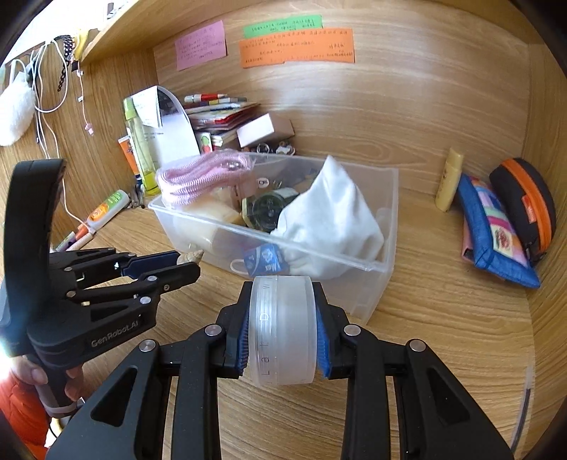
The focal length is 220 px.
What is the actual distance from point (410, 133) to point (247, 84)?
30.2 cm

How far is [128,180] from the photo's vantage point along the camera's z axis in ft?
1.377

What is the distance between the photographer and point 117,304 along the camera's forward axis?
89 mm

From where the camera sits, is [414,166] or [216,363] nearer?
[216,363]

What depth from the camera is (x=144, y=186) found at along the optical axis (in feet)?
1.382

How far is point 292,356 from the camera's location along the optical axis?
0.087m

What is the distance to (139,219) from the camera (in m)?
0.335

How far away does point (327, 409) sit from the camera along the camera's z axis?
0.393ft

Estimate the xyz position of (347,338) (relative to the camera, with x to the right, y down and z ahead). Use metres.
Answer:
(0.025, 0.038, 0.072)

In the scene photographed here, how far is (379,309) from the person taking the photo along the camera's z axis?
18.1 cm

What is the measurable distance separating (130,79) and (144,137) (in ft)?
0.615

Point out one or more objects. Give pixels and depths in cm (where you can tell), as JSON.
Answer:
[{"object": "orange-trimmed black case", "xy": [527, 206]}, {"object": "small yellow tube", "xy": [448, 184], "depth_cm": 24.8}, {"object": "bin", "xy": [382, 255]}, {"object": "blue pouch", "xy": [492, 233]}, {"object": "frosted white round plastic container", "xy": [281, 329], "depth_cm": 8.7}]

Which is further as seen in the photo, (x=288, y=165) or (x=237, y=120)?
(x=237, y=120)

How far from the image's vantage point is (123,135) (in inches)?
14.42

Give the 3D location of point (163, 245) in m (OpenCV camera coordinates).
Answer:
(-0.163, 0.015, 0.276)

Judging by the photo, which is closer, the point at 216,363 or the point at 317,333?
the point at 216,363

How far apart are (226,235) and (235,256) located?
0.090 ft

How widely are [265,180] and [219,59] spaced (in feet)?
0.929
